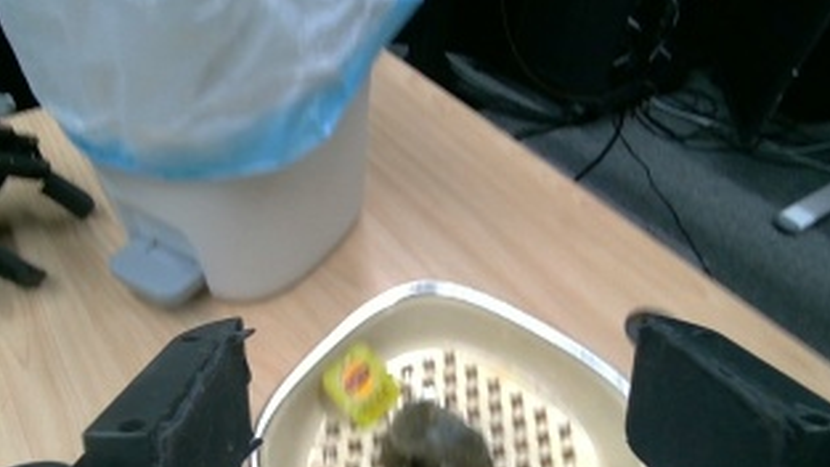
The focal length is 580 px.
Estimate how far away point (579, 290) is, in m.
0.455
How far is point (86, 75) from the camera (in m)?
0.294
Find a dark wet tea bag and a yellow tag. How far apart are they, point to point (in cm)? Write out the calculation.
Dark wet tea bag: at (436, 449), depth ≈ 24.2 cm
Yellow tag: at (361, 383), depth ≈ 25.3 cm
Difference across the image ≈ 4.1 cm
Depth difference = 25.3 − 24.2 = 1.1 cm
Distance = √(difference across the image² + depth difference²) = √(4.1² + 1.1²) = 4.2 cm
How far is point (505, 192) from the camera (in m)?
0.530
